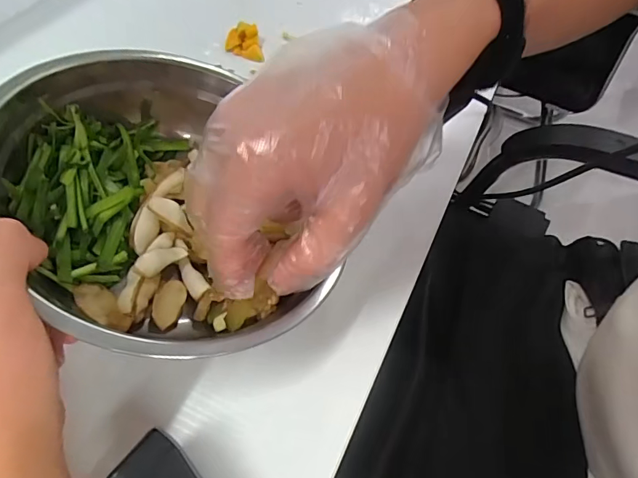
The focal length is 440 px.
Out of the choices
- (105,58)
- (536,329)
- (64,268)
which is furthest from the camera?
(536,329)

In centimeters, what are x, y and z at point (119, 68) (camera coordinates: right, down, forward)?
(-12.5, -10.7, 27.4)

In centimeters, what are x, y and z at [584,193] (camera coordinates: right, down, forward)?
(71.5, -12.3, 117.8)

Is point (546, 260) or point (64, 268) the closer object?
point (64, 268)

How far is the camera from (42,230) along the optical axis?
0.749ft

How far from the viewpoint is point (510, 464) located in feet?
1.411

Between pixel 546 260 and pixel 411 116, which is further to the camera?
pixel 546 260

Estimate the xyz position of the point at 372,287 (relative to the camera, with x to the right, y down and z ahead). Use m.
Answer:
(0.035, 0.032, 0.291)

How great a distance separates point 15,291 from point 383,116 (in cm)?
15.6

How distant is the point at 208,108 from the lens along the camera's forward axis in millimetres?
312

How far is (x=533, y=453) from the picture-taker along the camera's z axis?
0.428 m

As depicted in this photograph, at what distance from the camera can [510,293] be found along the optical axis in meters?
0.458

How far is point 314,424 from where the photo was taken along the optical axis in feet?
0.814

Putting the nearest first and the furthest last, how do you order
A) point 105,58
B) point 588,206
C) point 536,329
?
point 105,58
point 536,329
point 588,206

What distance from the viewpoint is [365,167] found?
18.5 cm

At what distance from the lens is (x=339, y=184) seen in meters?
0.186

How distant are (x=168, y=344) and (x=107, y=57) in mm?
183

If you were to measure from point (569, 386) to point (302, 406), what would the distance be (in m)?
0.318

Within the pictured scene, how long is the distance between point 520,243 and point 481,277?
0.096m

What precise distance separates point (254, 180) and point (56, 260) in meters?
0.132

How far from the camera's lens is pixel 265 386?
0.842ft

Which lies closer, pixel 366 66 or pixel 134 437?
pixel 366 66

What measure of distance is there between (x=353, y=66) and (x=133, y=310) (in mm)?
167
